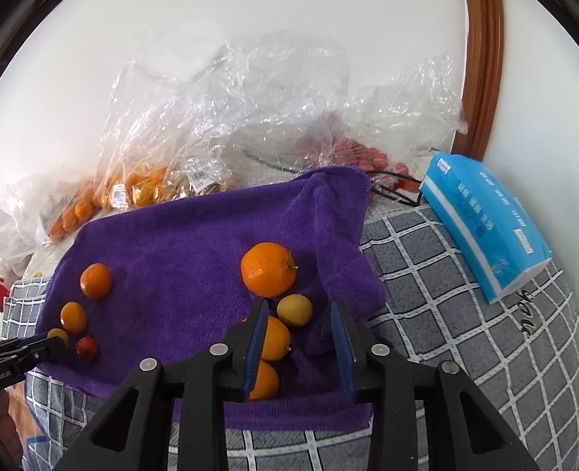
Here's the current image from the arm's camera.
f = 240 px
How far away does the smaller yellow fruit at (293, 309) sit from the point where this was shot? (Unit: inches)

6.2 inches

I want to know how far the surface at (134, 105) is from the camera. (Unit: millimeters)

245 millimeters

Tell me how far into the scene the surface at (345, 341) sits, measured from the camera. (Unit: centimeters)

8.1 centimeters

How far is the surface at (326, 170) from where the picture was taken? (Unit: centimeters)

24.8 centimeters

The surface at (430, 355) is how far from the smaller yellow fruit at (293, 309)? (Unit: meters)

0.108 meters

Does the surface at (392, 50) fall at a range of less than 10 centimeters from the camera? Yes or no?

No

